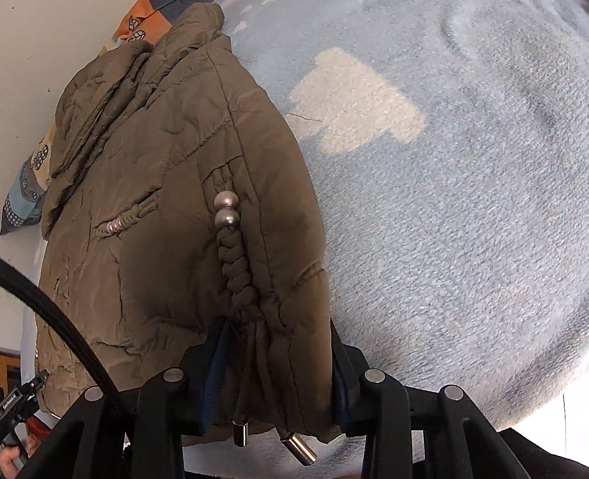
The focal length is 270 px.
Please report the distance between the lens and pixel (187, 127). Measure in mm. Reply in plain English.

Pixel (187, 127) appears at a camera distance of 151 mm.

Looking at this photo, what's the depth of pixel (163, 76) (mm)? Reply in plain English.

The picture puts pixel (163, 76) at a depth of 239 mm.

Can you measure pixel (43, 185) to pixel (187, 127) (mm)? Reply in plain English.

The actual distance between pixel (43, 185) and pixel (187, 127) is close to 976 mm.

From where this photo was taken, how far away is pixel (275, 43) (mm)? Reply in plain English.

Pixel (275, 43) has a depth from the camera of 207 mm.

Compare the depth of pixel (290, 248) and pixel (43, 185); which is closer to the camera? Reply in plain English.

Between pixel (290, 248) and pixel (43, 185), the one that comes first in depth is pixel (290, 248).

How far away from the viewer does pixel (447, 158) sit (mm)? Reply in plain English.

The z-distance from the camera to pixel (447, 158) is 106 mm.

